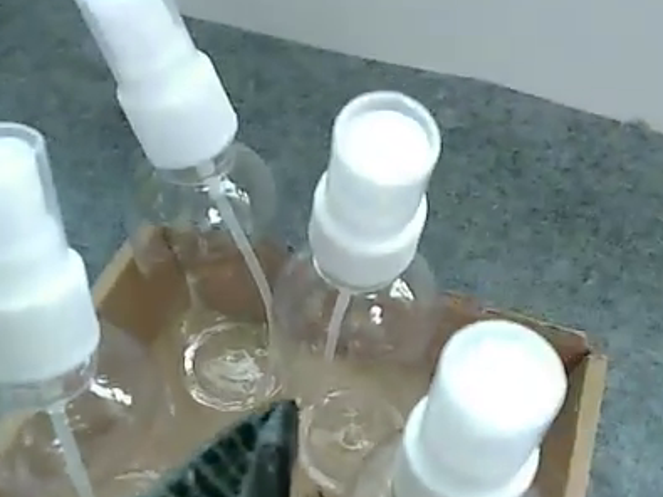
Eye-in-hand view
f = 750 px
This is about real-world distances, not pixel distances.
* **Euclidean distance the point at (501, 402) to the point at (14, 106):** 30.3 cm
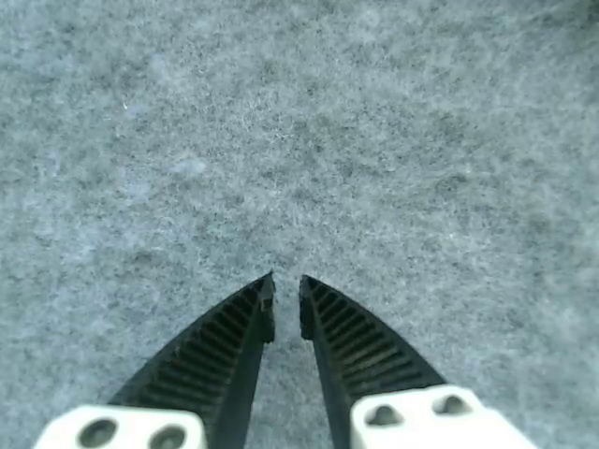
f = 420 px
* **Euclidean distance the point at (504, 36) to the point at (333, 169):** 6.7 cm
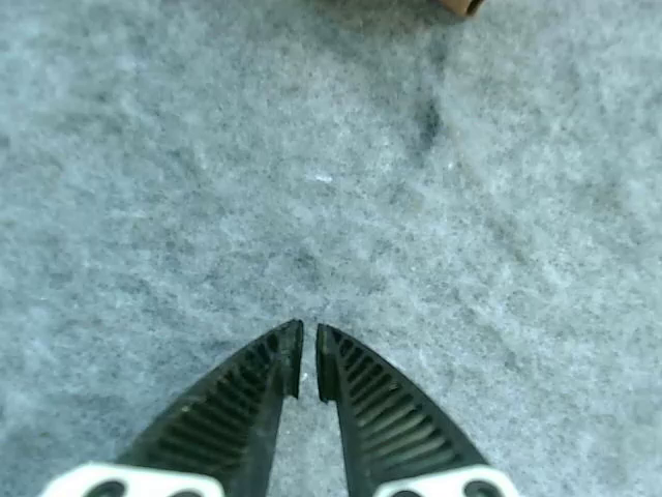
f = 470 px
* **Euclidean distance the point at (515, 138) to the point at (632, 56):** 5.3 cm
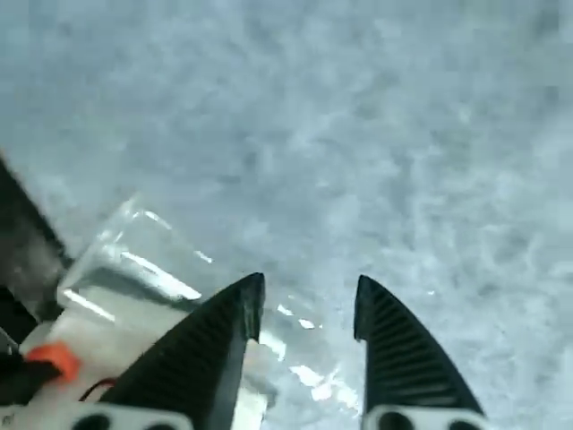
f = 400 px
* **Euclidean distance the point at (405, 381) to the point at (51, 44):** 13.3 cm
